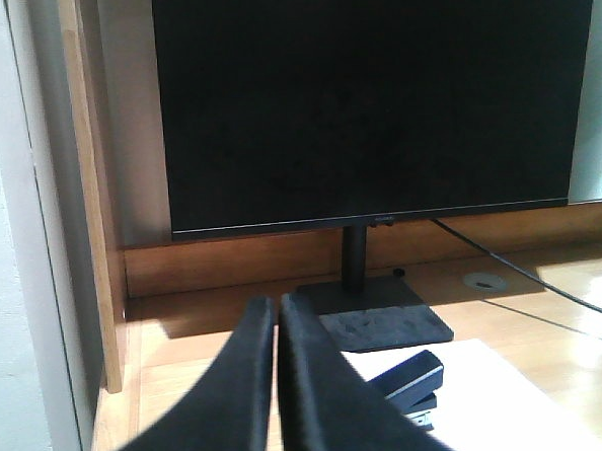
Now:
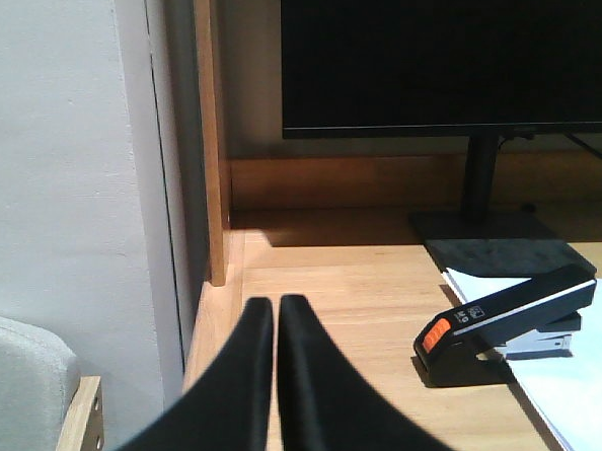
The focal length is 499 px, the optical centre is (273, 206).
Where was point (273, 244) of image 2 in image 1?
[170, 336]
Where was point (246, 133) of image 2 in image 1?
[138, 222]
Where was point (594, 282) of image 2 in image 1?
[442, 366]
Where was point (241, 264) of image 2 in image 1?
[138, 362]
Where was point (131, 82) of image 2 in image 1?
[14, 210]
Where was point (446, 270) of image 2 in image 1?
hidden
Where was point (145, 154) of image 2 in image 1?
[32, 275]
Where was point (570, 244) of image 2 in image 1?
[432, 308]
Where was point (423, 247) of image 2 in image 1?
hidden
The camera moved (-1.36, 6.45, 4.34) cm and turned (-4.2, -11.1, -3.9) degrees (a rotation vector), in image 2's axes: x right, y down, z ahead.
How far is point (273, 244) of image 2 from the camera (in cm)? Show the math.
Same point in image 1: (170, 336)
Lens distortion: small
Corrected for the turn = (170, 336) rotated by (4.2, 11.1, 3.9) degrees = (262, 291)
Shift in y = 291 - 244 = 47 px
Pixels from centre = 291 - 206 = 85 px
Depth = (focal length · move down - pixels from centre · move ahead) / shift = (499 · 6.45 - 85 · 4.34) / 47 = (3218.55 - 368.9) / 47 = 2849.65 / 47 = 60.6 cm
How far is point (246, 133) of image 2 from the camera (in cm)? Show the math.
Same point in image 1: (138, 222)
Lens distortion: small
Corrected for the turn = (138, 222) rotated by (4.2, 11.1, 3.9) degrees = (238, 180)
Shift in y = 180 - 133 = 47 px
Pixels from centre = 180 - 206 = -26 px
Depth = (focal length · move down - pixels from centre · move ahead) / shift = (499 · 6.45 - (-26) · 4.34) / 47 = (3218.55 - (-112.84)) / 47 = 3331.39 / 47 = 70.9 cm
